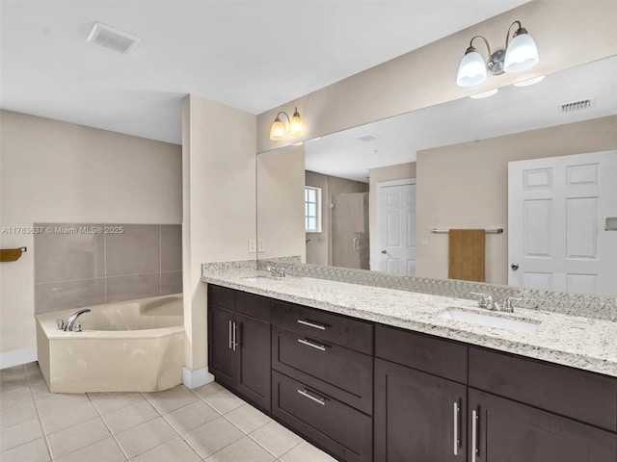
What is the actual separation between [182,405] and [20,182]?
245cm

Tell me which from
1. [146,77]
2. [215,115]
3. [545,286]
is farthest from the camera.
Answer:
[215,115]

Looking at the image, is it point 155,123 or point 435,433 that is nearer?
point 435,433

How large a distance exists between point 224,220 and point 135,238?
151 centimetres

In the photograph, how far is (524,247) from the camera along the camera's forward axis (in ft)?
5.61

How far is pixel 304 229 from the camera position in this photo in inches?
112

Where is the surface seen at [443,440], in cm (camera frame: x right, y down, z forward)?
(55, 85, 137)

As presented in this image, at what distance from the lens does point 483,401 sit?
1.27 metres

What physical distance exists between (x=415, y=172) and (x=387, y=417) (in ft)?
4.49

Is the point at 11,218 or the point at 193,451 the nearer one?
the point at 193,451

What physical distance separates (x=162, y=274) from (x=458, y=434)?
3.54 metres

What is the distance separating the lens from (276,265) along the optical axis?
303 centimetres

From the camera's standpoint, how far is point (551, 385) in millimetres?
1126

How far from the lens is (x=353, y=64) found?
2.18 m

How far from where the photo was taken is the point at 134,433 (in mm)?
2076

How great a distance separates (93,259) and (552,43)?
158 inches

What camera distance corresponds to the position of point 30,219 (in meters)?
3.10

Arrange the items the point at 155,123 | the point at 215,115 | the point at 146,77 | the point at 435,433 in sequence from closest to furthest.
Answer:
the point at 435,433 → the point at 146,77 → the point at 215,115 → the point at 155,123

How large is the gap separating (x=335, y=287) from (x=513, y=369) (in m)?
1.24

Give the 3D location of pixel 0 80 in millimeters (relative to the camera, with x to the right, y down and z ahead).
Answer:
(-2156, -1056, 2375)

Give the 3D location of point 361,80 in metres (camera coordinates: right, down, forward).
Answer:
(0.35, -1.02, 2.29)

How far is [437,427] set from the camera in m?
1.39
